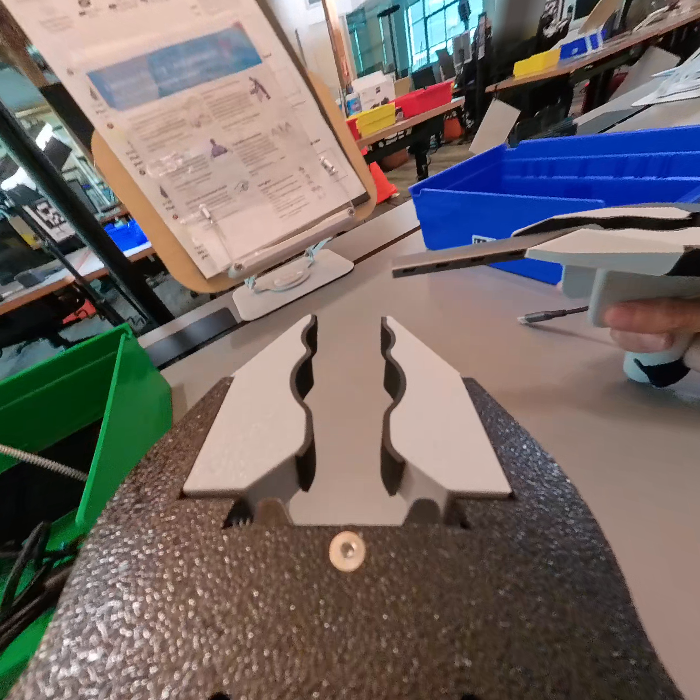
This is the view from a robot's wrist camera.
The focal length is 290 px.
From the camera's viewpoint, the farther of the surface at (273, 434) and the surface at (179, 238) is the surface at (179, 238).
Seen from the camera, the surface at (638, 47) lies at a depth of 254.7 centimeters.
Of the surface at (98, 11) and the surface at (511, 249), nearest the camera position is the surface at (511, 249).
